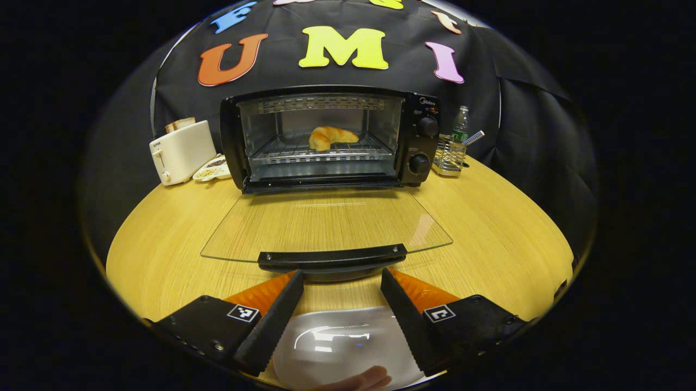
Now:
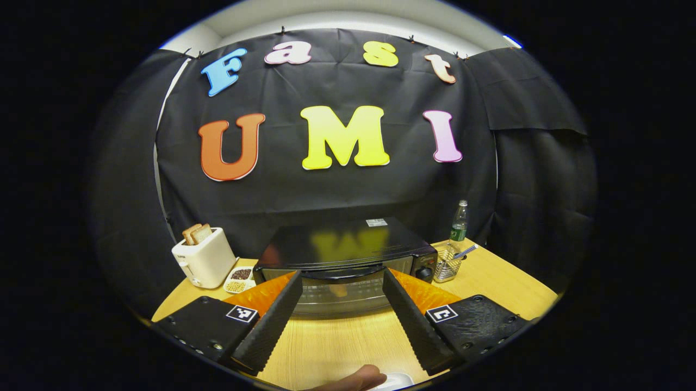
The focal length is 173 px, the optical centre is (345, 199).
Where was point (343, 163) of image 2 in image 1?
[341, 63]
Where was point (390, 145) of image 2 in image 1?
[389, 57]
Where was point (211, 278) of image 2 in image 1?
[183, 167]
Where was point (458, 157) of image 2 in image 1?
[459, 80]
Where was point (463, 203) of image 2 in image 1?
[463, 108]
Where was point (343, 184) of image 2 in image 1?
[339, 79]
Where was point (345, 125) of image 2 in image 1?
[345, 38]
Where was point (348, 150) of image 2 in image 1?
[346, 55]
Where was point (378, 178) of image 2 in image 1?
[375, 78]
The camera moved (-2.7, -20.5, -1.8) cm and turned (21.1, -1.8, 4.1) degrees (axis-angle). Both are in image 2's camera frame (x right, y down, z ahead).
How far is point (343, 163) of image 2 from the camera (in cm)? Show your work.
Same point in image 1: (341, 63)
Lens distortion: too large to triangulate
Depth ~ 65.7 cm
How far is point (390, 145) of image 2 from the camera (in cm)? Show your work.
Same point in image 1: (389, 57)
Lens distortion: too large to triangulate
Depth ~ 66.5 cm
